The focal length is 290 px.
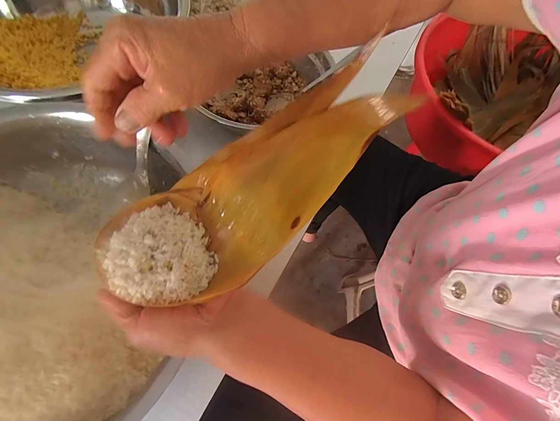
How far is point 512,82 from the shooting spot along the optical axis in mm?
782

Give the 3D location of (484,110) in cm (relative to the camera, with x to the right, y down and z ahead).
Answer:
(55.1, -26.9, 79.0)

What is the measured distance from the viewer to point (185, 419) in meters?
0.33

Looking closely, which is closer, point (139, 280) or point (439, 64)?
point (139, 280)

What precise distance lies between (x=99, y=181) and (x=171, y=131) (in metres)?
0.24

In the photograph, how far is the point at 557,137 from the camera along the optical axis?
0.21 meters

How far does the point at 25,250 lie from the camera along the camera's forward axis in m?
0.33

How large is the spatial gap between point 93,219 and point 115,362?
0.716 ft

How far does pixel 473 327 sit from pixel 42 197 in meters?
0.51

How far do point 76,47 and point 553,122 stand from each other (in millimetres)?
693

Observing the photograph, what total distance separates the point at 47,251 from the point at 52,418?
0.18 meters

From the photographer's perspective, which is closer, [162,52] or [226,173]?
[162,52]

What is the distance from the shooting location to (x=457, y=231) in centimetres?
27.1

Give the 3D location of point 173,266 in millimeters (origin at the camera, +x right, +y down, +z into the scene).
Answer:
(-78, 41, 215)

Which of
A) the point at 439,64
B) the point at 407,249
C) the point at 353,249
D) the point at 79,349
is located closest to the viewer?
the point at 79,349

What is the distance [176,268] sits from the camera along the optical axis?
8.44 inches

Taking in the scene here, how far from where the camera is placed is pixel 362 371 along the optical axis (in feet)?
0.75

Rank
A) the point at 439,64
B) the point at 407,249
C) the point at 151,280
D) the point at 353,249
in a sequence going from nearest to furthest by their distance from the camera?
the point at 151,280 < the point at 407,249 < the point at 439,64 < the point at 353,249

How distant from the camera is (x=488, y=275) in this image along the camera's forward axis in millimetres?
219

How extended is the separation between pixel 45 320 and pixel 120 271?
12.1cm

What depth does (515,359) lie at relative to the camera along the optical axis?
0.18 metres

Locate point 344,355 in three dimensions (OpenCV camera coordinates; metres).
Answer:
(0.052, 0.117, 0.236)

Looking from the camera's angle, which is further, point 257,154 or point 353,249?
point 353,249
